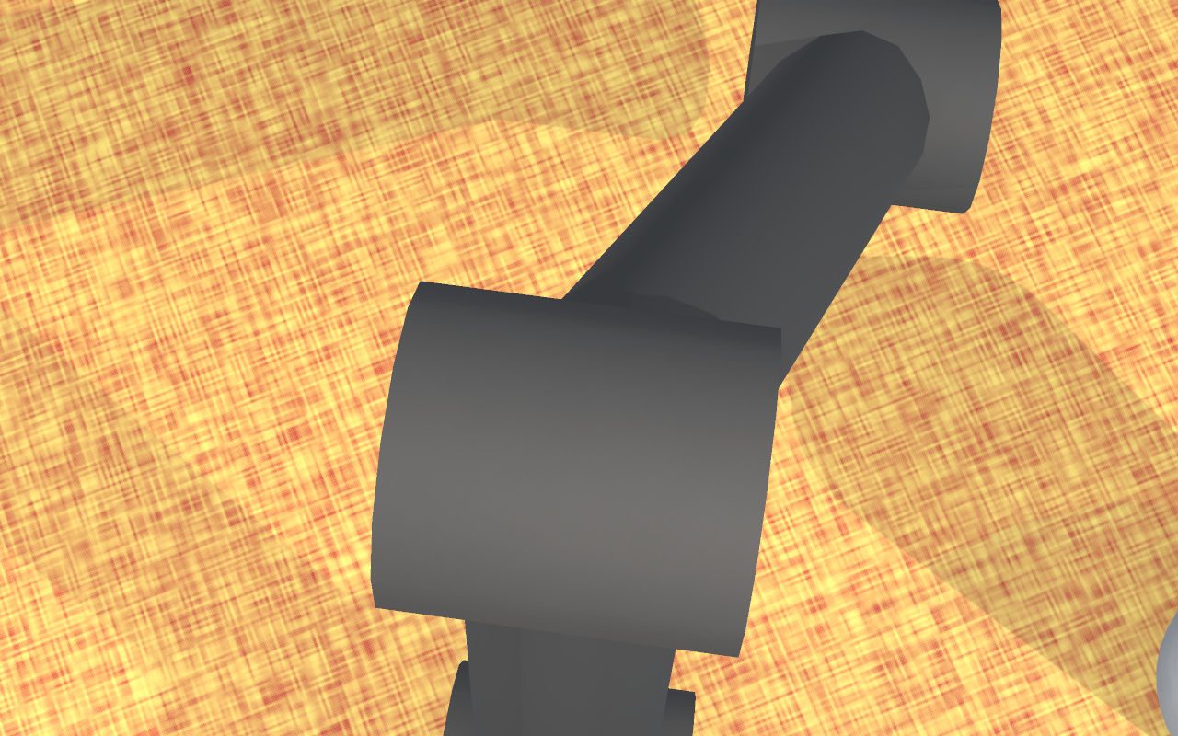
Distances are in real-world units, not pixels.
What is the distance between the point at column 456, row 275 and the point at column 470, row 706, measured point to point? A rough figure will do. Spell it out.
Twenty-three centimetres
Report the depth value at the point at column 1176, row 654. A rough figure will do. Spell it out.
Seventy-five centimetres
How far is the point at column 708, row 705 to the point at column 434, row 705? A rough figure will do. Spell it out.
Ten centimetres
